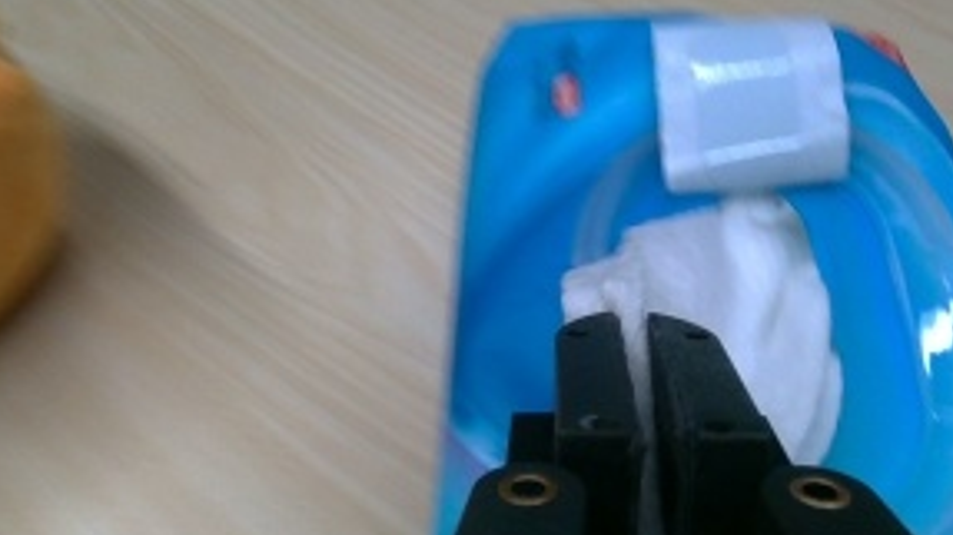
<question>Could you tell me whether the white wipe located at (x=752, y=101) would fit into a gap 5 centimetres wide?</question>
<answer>yes</answer>
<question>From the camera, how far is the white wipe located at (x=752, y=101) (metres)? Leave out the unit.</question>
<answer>0.148</answer>
